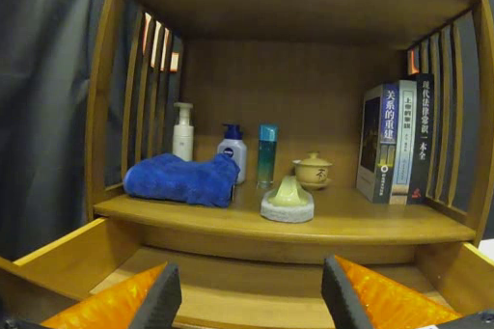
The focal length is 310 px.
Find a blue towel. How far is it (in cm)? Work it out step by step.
Position in the image: (162, 178)
Edge pixels: (128, 170), (234, 182)
Apparent size = √((234 − 128)² + (182 − 170)²) = 107 px
Real size ≈ 16.9 cm
Distance from the camera = focal length × real size ÷ apparent size = 310 × 16.9 ÷ 107 = 49.0 cm
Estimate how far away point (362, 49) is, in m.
0.680
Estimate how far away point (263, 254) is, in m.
0.485
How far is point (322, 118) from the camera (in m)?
0.702
